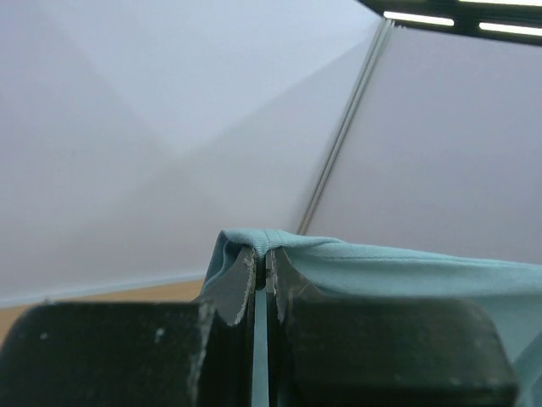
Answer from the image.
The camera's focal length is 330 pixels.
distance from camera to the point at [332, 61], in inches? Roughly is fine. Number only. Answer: 40
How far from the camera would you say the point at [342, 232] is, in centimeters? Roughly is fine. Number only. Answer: 118
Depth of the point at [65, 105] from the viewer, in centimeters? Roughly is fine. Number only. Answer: 67
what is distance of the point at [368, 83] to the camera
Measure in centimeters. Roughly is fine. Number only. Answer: 112
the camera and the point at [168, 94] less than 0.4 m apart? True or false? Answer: False.
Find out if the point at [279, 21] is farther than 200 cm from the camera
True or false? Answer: False.
